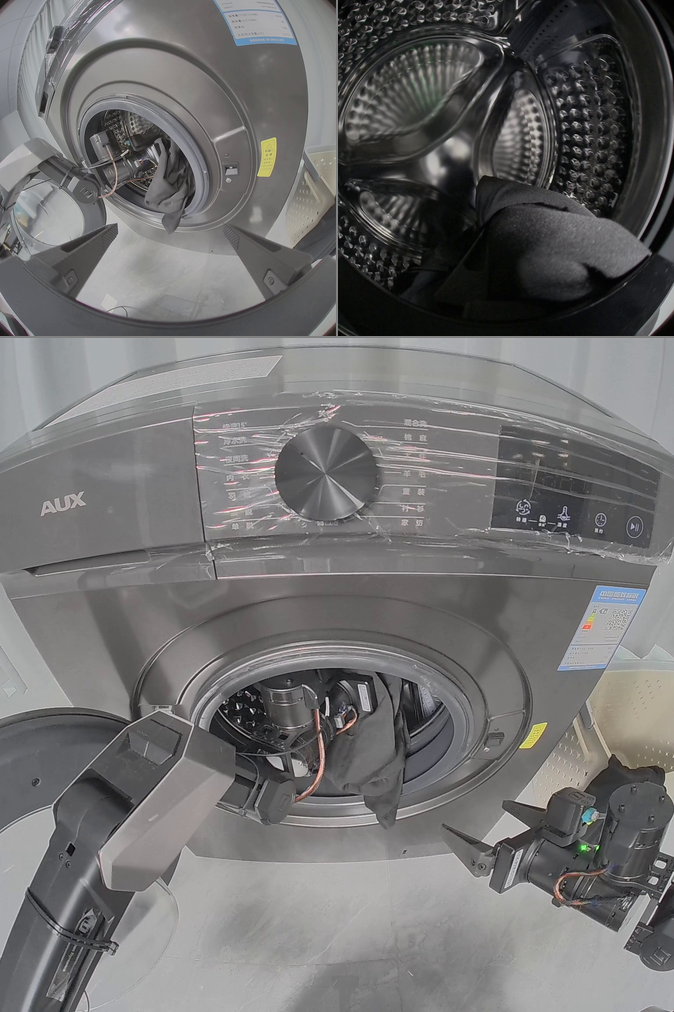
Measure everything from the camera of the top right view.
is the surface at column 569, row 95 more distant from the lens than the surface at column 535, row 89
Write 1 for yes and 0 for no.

0

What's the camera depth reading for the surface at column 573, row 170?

Close to 26.4 centimeters.

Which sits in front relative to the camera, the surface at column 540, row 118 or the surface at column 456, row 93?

The surface at column 456, row 93, it seems.

